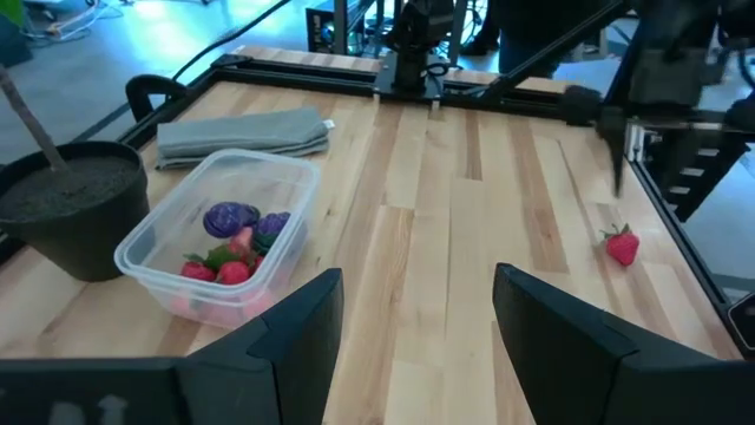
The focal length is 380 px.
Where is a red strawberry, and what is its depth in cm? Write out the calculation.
Pixel: (622, 241)
Endpoints: (608, 254), (635, 235)
Span in pixels = √((635 - 608)² + (254 - 235)²) = 33 px
Physical span ≈ 3.5 cm
Depth = focal length × physical span / span in pixels = 380 × 3.5 / 33 = 40.3 cm
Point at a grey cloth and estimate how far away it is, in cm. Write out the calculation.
Pixel: (287, 133)
Endpoints: (157, 148), (327, 128)
Span in pixels = √((327 - 157)² + (148 - 128)²) = 171 px
Physical span ≈ 23.3 cm
Depth = focal length × physical span / span in pixels = 380 × 23.3 / 171 = 51.8 cm
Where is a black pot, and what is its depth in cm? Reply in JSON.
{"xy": [77, 237], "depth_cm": 32.1}
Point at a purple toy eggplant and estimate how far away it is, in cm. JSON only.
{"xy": [231, 216], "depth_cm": 38.4}
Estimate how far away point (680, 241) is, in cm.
46.2
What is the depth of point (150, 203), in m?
0.47
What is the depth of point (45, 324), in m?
0.34
